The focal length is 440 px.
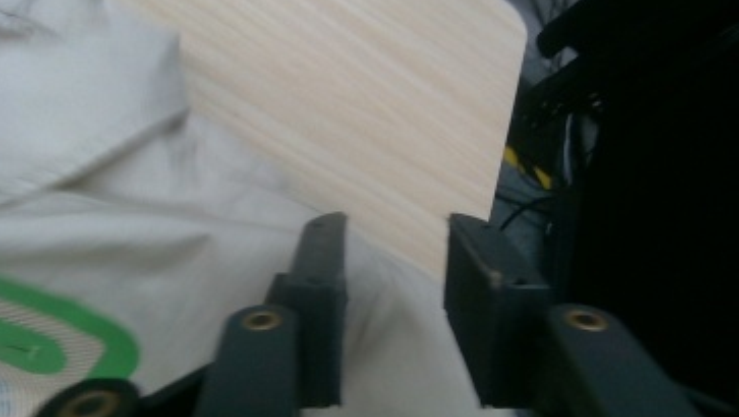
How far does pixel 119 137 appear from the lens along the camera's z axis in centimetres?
17.8

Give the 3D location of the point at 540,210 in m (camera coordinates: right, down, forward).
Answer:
(0.510, 0.007, 1.337)

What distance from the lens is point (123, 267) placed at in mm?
165

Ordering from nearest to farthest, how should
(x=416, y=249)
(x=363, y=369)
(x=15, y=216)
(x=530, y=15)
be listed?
(x=15, y=216), (x=363, y=369), (x=416, y=249), (x=530, y=15)

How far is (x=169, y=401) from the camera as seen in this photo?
0.195 feet

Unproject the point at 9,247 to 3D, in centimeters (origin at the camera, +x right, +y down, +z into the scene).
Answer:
(-12.3, 1.3, 14.6)

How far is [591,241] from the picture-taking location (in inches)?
44.97

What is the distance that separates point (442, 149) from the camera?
0.913 feet

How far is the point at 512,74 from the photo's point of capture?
1.115 feet

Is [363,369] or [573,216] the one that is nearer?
[363,369]

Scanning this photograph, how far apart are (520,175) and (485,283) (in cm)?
135.1

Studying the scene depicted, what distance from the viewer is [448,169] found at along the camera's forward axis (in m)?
0.275

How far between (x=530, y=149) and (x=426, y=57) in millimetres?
1209

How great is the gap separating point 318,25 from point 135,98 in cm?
12.4

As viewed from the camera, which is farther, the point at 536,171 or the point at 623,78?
the point at 536,171

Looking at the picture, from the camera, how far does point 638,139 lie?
3.661 ft

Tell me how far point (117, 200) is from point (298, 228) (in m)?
0.078

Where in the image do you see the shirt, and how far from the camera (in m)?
(78, 180), 0.171 m
